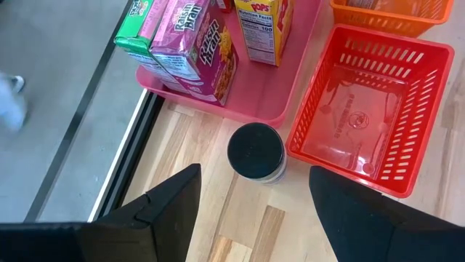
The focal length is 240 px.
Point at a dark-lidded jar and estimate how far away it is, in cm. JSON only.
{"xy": [256, 152], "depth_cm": 18.2}
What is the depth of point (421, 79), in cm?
24.8
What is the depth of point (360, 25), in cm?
26.7
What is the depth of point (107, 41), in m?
1.495
